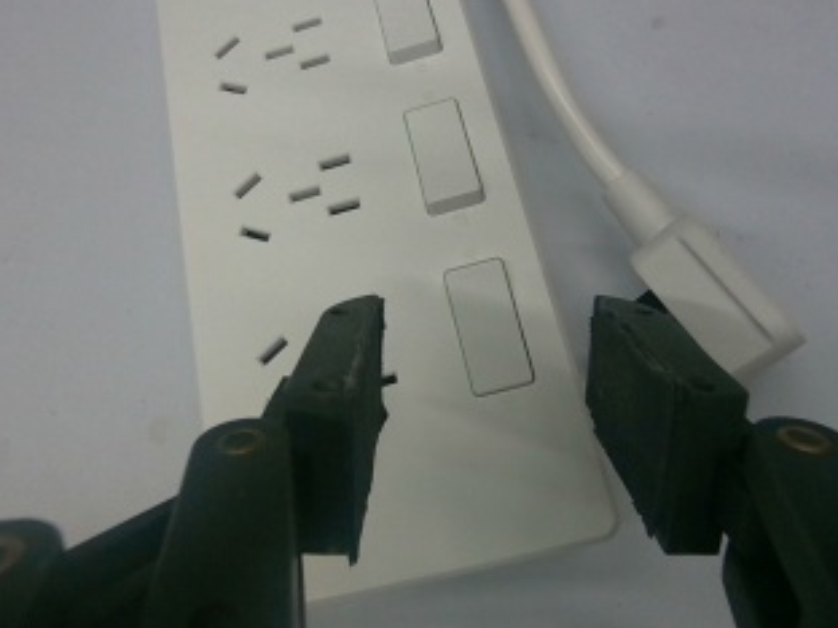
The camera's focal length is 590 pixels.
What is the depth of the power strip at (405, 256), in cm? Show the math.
Physical size: about 8.3 cm
Opposite edges: (191, 310), (527, 226)
Size in the image = sqrt((527 - 191)^2 + (310 - 226)^2) = 346 px
Depth = focal length * physical size / size in the image = 590 * 8.3 / 346 = 14.2 cm
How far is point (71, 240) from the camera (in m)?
0.183
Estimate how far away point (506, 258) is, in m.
0.134
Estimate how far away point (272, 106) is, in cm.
15.4
